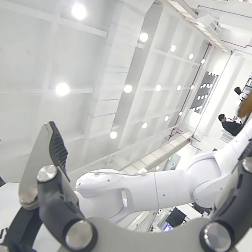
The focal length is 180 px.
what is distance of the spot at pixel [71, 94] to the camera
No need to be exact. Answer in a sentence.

Along the camera's viewing axis, the spot at pixel [71, 94] is 4.2 m out.

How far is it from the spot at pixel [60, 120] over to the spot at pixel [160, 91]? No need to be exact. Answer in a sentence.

The direct distance between the spot at pixel [60, 120] and the spot at pixel [160, 91] works out to 2.8 m.

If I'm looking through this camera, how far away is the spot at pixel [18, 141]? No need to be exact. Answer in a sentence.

From the viewpoint of this photo, the spot at pixel [18, 141] is 4.0 m away.

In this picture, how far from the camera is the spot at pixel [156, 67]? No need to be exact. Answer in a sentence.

Seen from the camera, the spot at pixel [156, 67] lies at a depth of 4.8 m.

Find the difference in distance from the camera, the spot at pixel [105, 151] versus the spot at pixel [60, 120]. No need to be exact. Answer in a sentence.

Depth-wise, the spot at pixel [105, 151] exceeds the spot at pixel [60, 120] by 0.9 m.

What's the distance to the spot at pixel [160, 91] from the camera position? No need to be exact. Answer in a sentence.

The camera is separated from the spot at pixel [160, 91] by 5.3 m.

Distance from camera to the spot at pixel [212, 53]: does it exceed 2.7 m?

yes

